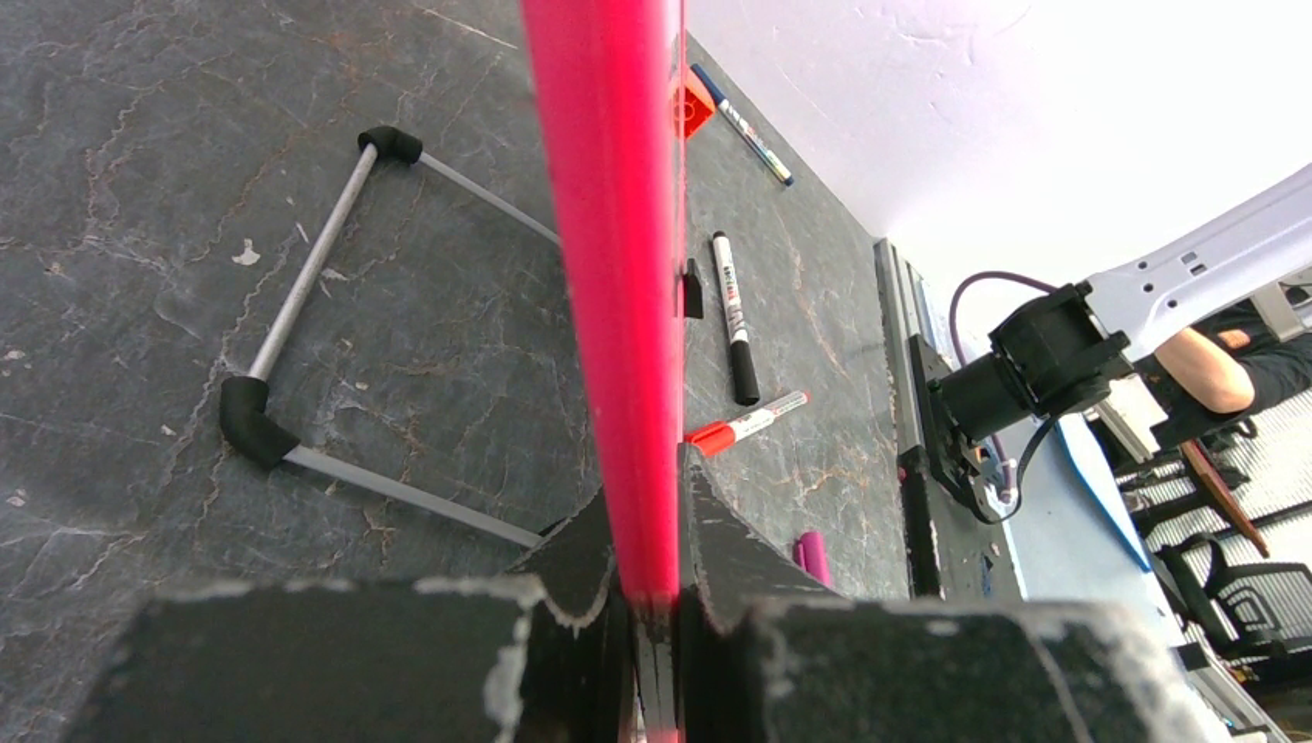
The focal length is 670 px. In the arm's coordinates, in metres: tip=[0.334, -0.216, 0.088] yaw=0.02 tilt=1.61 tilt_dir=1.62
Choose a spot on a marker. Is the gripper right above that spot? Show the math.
Marker: pixel (740, 352)
Going straight down, the gripper lands at: (474, 590)
Error right in the image ≈ 0.130 m
Error up in the image ≈ 0.179 m
Image right, in the arm's axes = (cos(yaw), sin(yaw)) = (cos(0.02), sin(0.02)) = (1.000, 0.020)
Image up, in the arm's axes = (-sin(yaw), cos(yaw)) = (-0.020, 1.000)
Move = error right × image right + error up × image up = 0.130 × (1.000, 0.020) + 0.179 × (-0.020, 1.000) = (0.126, 0.182) m
Goal = tip + move = (0.334, -0.216) + (0.126, 0.182) = (0.460, -0.034) m
Length of the move = √(0.126² + 0.182²) = 0.221 m
Lined up (within 0.02 m)? 0.221 ≥ 0.02, so no
